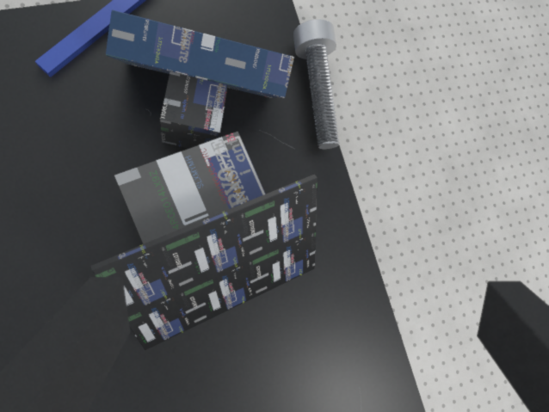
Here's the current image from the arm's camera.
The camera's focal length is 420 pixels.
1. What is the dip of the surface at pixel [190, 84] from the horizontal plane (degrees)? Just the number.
0
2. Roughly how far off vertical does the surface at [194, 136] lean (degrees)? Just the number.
0
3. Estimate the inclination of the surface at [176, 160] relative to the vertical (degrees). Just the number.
90
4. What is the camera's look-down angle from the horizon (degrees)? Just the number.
74
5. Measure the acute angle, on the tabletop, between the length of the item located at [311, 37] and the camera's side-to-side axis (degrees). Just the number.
83
